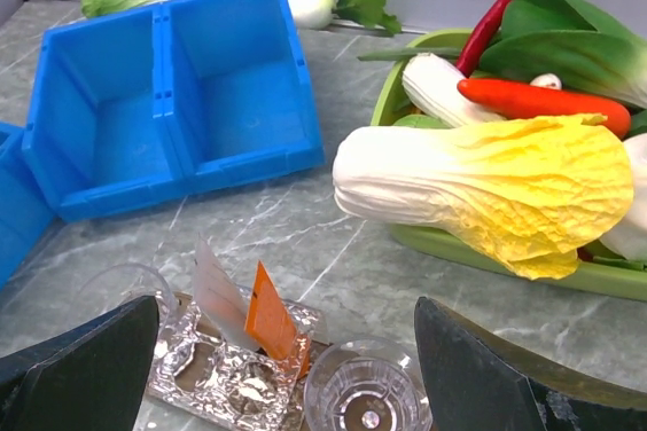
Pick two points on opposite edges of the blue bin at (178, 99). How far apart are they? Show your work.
Actual size ≈ 30.0 cm
Opposite edges: (26, 134), (306, 69)
Size in pixels = √((306 − 26)² + (134 − 69)²) = 287 px
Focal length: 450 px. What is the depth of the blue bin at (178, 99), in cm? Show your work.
Depth = focal length × actual size / size in pixels = 450 × 30.0 / 287 = 47.0 cm
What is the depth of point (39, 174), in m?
0.47
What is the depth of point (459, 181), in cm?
31.9
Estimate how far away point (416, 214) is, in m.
0.35
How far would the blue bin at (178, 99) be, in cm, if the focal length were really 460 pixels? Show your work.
Depth = focal length × actual size / size in pixels = 460 × 30.0 / 287 = 48.1 cm
